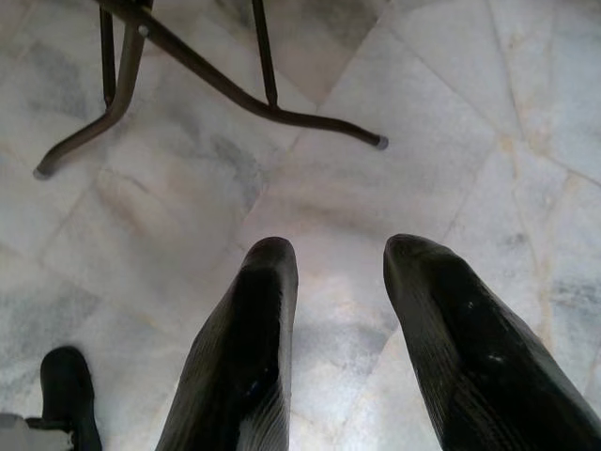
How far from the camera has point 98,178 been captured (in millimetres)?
692

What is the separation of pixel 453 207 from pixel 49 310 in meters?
0.751

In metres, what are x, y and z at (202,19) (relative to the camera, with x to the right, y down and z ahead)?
(-0.210, -0.426, 0.788)

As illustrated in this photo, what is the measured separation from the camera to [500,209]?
2.372ft

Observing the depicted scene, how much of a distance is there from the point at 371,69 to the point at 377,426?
676 millimetres

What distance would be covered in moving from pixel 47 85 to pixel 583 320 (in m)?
1.117

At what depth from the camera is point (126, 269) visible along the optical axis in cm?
66.0

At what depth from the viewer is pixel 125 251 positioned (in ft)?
2.187

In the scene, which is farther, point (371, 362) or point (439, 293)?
point (371, 362)

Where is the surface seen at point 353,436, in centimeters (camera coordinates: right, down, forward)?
(8.7, 36.0, 62.1)

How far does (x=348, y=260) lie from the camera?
0.682 metres

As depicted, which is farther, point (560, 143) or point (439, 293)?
point (560, 143)

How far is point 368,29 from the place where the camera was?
80.6 cm

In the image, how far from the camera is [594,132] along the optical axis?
77.8cm

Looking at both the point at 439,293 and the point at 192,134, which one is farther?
the point at 192,134

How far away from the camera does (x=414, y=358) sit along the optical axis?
82mm

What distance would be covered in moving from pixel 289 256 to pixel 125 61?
429mm
